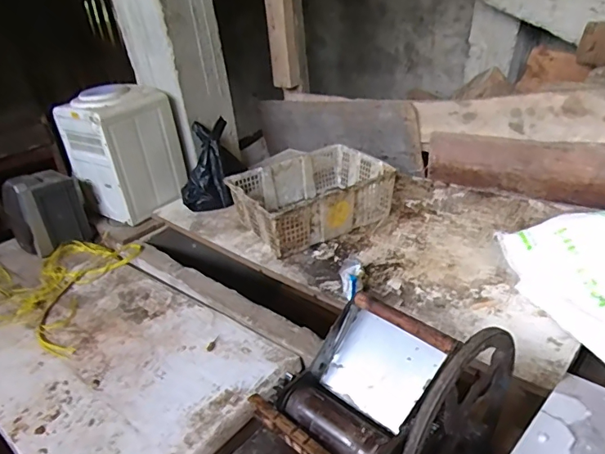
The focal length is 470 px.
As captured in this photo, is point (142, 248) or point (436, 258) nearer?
point (436, 258)

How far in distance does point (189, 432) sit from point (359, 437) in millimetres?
468

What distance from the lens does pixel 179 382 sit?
103.6 centimetres

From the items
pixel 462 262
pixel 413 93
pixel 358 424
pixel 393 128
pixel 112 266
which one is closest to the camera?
pixel 358 424

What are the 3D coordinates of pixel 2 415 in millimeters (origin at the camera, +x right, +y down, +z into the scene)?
(-666, 419, 996)

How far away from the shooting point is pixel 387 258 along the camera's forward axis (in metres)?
1.349

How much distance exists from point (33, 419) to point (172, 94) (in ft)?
3.854

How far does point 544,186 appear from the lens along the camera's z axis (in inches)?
61.21

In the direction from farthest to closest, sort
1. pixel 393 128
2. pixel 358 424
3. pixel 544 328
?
pixel 393 128 → pixel 544 328 → pixel 358 424

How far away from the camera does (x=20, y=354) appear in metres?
1.154

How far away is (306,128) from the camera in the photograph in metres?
2.084

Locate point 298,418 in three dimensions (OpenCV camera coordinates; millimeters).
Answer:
(-5, 269, 645)

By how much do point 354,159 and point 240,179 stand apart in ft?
1.325

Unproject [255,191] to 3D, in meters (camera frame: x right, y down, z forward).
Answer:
(-0.165, -0.121, 1.634)

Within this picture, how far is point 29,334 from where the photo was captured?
1224 mm

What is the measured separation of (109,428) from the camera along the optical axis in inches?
37.03

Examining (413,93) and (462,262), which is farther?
(413,93)

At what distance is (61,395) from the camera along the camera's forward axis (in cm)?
101.8

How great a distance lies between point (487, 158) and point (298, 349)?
976 millimetres

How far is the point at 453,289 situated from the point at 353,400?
0.619 meters

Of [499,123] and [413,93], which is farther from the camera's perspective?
[413,93]

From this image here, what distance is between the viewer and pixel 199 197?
1703mm

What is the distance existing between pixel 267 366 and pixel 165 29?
1.217 metres
